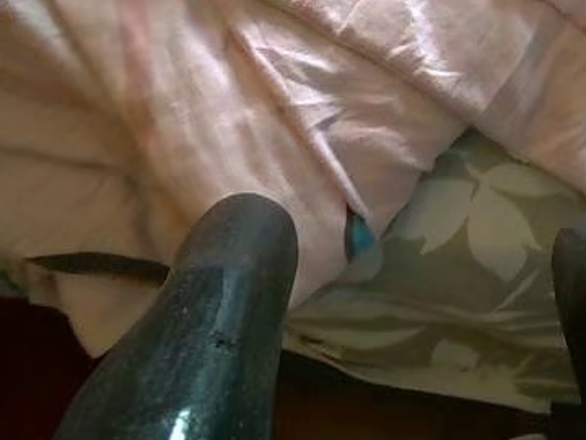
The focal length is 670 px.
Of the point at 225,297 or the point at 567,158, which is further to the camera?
the point at 567,158

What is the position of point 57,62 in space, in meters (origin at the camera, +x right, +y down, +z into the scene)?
(-0.086, -0.058, 0.250)

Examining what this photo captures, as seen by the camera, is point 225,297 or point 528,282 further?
point 528,282

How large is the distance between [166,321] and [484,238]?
0.798 ft

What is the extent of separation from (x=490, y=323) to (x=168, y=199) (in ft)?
0.622

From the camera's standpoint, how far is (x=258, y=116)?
0.801 ft

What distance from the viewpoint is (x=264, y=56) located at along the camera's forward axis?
0.796 ft

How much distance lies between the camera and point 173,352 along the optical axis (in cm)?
6.3

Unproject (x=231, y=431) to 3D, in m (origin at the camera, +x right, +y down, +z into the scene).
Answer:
(-0.006, 0.020, 0.063)

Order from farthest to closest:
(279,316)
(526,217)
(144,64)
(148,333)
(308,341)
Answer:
1. (308,341)
2. (526,217)
3. (144,64)
4. (279,316)
5. (148,333)

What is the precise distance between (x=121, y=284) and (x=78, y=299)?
0.066 feet

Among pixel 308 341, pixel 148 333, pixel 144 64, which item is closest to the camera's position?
pixel 148 333

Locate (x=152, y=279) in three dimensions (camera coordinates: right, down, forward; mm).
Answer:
(-61, 26, 296)

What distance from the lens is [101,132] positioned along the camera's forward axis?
0.263 metres

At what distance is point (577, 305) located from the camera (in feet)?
0.292

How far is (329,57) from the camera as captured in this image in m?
0.245

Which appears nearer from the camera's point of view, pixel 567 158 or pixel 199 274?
pixel 199 274

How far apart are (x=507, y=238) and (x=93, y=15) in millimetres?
192

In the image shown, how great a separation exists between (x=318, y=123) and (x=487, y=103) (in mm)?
68

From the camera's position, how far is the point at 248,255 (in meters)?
0.082

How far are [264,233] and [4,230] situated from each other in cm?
22.3

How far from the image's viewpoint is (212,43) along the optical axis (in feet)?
0.801

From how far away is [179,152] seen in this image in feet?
0.802
